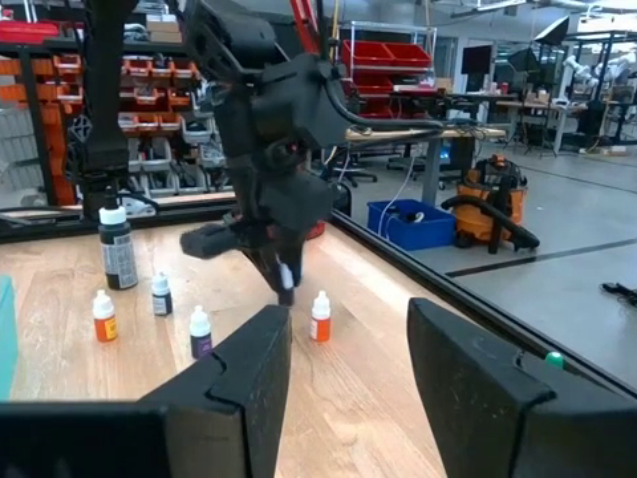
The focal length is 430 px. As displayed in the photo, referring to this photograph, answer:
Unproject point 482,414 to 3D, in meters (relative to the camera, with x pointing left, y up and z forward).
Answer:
(-0.026, -0.028, 0.070)

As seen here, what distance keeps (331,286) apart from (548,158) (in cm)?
570.0

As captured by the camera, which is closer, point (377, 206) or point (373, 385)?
point (373, 385)

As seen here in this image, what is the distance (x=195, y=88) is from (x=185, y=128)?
8.67 inches

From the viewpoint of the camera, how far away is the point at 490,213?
9.411 feet

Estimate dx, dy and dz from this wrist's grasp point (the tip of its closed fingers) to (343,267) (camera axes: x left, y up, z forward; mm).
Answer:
(-24, -19, 468)

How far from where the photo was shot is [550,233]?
334.1 centimetres

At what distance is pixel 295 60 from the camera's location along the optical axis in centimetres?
34.7

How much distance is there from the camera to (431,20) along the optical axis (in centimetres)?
473.1

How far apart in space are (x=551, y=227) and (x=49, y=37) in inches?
143.10

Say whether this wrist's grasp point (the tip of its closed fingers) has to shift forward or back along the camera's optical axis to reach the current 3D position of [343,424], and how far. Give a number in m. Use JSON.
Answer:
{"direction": "forward", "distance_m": 0.208}

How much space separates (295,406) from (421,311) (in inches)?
10.49

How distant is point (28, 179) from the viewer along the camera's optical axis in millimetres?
2528

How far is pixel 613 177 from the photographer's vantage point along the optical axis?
4.946 meters

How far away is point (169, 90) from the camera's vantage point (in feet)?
7.247

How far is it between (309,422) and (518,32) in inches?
225.61

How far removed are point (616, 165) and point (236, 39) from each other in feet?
20.280

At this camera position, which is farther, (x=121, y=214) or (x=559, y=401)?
(x=121, y=214)

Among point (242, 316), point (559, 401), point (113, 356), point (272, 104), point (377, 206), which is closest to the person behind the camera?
point (559, 401)

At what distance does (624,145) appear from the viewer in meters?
5.144

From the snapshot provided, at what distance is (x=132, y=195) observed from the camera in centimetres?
71.2

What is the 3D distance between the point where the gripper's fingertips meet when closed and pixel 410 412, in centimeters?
25.8

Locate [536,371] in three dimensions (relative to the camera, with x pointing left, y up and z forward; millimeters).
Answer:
(-34, -21, 68)

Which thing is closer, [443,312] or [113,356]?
[443,312]

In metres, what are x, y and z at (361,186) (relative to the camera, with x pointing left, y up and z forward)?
(-0.379, 0.466, 3.841)

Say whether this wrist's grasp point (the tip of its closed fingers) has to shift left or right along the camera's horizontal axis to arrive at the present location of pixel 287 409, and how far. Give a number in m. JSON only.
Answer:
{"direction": "left", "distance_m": 0.032}

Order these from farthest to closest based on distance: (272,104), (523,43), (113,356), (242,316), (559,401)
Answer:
(523,43)
(242,316)
(113,356)
(272,104)
(559,401)
